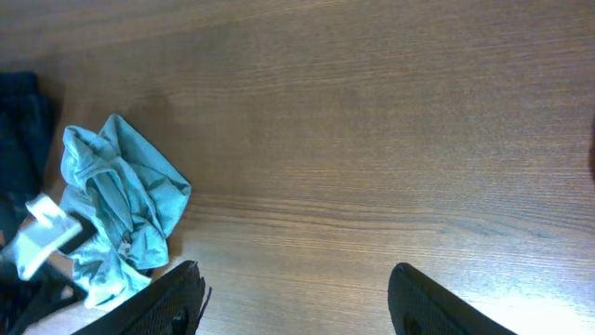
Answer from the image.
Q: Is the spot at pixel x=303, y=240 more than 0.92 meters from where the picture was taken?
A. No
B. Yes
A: A.
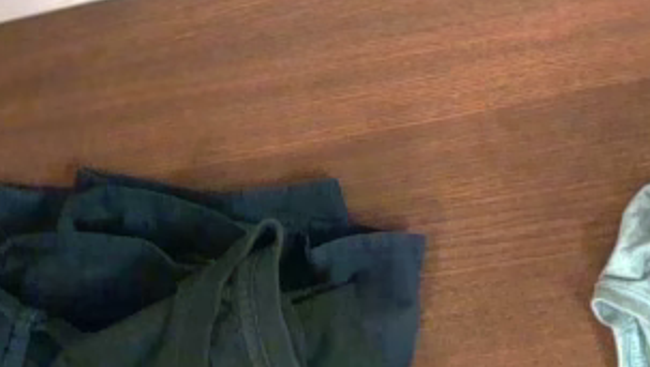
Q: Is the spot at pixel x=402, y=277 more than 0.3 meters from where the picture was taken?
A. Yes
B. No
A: A.
